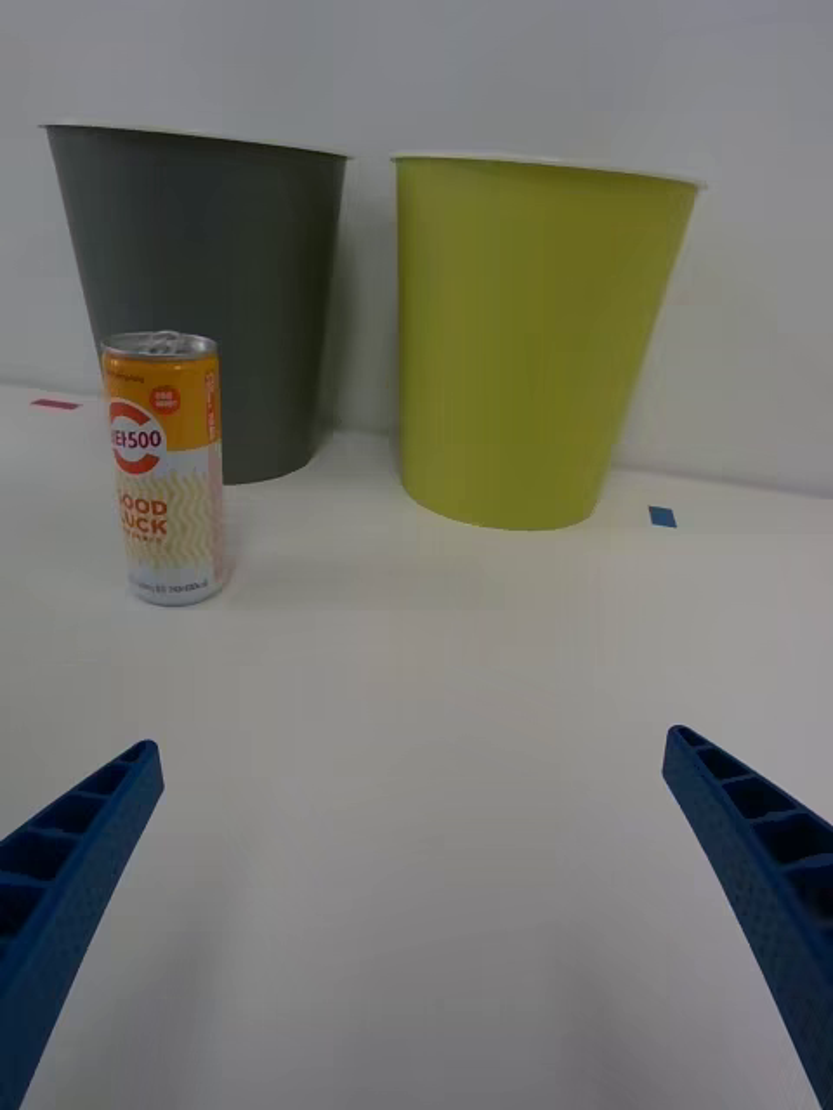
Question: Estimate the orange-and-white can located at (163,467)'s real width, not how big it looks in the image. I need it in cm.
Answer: 5.0

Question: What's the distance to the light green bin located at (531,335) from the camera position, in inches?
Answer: 16.4

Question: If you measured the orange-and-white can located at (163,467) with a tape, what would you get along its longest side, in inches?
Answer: 5.5

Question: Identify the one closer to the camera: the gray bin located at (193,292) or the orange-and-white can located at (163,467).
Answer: orange-and-white can

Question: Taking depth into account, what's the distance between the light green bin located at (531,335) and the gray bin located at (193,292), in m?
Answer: 0.219

